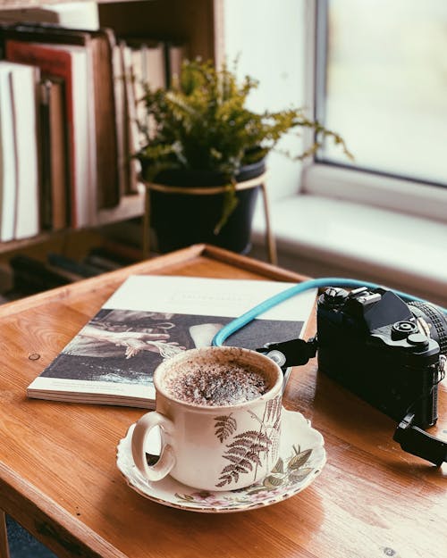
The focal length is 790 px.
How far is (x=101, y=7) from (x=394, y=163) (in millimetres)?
752

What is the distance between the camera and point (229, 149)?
1360 mm

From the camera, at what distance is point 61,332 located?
3.11 ft

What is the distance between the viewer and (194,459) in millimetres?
624

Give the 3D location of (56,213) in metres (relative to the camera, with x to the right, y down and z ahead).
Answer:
(-0.31, -0.12, 1.48)

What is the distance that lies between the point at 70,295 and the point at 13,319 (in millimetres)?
90

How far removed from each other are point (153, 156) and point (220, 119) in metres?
0.13

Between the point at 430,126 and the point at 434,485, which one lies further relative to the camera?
the point at 430,126

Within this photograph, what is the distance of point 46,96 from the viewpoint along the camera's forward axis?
1395 mm

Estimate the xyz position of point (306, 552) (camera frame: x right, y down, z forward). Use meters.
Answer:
(0.06, 0.20, 0.59)

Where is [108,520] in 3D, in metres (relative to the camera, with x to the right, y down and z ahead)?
(-0.09, 0.19, 0.62)

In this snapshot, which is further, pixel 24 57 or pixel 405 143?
pixel 405 143

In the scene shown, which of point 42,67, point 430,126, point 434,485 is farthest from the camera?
point 430,126

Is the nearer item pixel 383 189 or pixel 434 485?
pixel 434 485

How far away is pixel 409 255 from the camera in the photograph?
4.94ft

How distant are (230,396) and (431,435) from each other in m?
0.21

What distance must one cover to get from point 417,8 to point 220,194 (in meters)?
0.62

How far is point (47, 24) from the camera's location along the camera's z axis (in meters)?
1.59

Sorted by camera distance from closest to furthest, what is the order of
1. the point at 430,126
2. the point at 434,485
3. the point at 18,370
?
1. the point at 434,485
2. the point at 18,370
3. the point at 430,126

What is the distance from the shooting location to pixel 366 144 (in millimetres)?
1798

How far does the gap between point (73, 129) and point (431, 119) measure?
0.75 metres

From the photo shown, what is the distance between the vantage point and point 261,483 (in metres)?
0.65

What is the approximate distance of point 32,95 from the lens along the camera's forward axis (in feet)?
4.48
